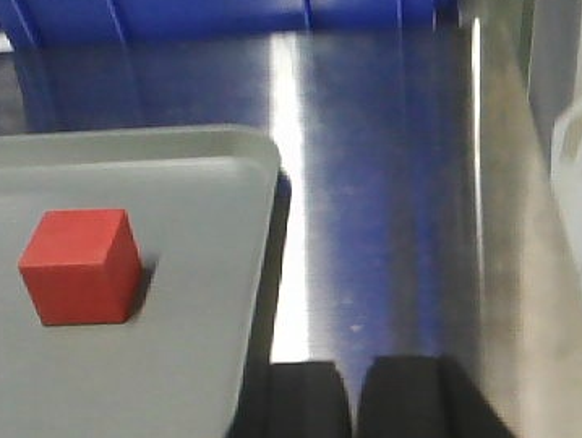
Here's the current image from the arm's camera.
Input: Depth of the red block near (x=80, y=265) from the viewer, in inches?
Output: The red block near (x=80, y=265) sits about 13 inches away.
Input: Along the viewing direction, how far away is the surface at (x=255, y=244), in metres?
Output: The depth is 0.38 metres.
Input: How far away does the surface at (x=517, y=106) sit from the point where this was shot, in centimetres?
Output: The camera is 44 centimetres from the surface at (x=517, y=106).
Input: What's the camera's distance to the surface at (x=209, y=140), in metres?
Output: It's roughly 0.43 metres from the lens.
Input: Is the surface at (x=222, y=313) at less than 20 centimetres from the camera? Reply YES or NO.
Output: NO
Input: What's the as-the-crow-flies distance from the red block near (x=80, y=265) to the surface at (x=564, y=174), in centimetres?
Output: Close to 63 centimetres.
